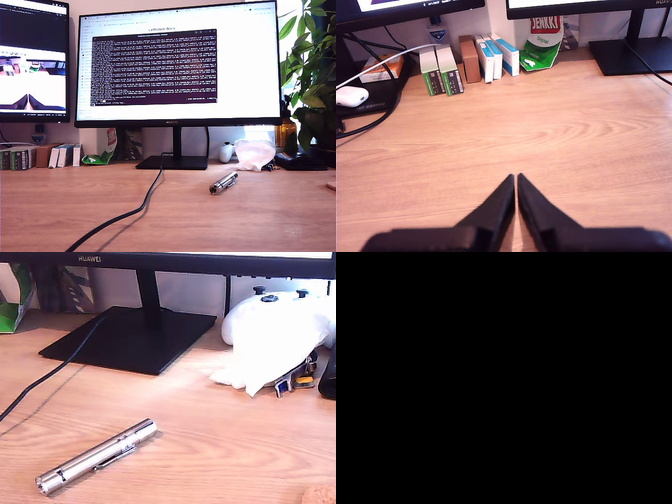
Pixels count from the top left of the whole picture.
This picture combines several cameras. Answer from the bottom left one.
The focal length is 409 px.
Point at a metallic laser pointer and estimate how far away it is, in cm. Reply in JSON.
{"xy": [95, 457], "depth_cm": 34.5}
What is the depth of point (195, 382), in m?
0.466
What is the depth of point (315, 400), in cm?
42.4
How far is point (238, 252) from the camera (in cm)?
40.6
